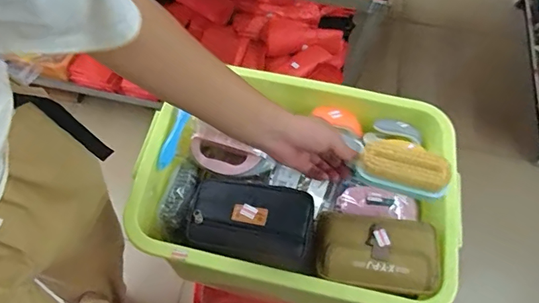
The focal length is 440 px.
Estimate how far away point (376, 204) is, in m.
0.73
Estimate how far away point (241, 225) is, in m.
0.63
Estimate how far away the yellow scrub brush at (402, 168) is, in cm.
60.1
